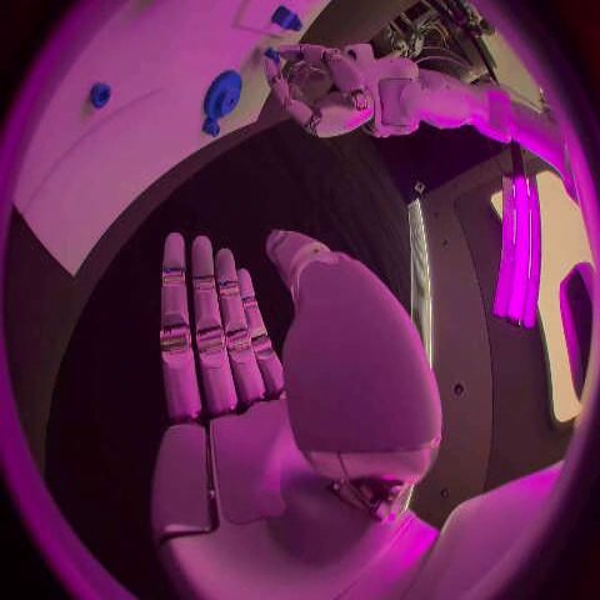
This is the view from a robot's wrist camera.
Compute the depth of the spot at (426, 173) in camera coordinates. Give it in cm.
about 184.1 cm
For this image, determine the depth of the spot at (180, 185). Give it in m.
about 0.226 m
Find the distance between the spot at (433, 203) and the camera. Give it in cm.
about 188.9 cm
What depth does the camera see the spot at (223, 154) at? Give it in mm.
about 287 mm
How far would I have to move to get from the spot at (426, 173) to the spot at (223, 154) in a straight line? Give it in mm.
about 2959 mm
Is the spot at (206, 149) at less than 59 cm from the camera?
yep
